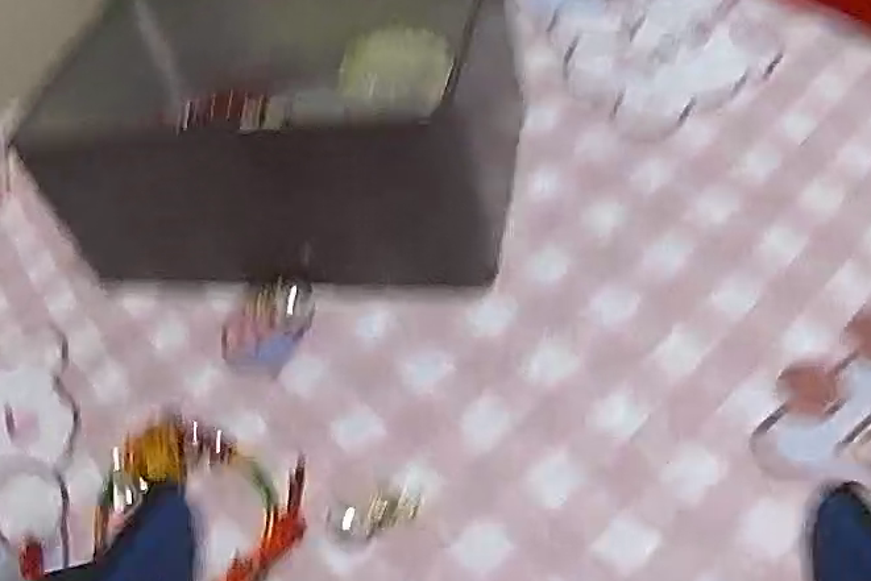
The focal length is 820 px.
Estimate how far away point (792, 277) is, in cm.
22.3
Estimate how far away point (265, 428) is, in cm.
21.5
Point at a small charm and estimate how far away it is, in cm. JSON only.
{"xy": [265, 328], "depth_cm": 23.8}
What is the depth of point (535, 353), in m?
0.220
